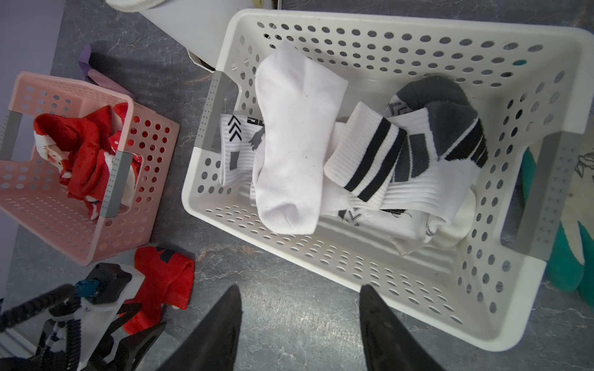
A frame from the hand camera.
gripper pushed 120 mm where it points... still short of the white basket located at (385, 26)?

Yes.

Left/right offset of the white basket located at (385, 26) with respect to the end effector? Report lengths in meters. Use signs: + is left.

-0.072

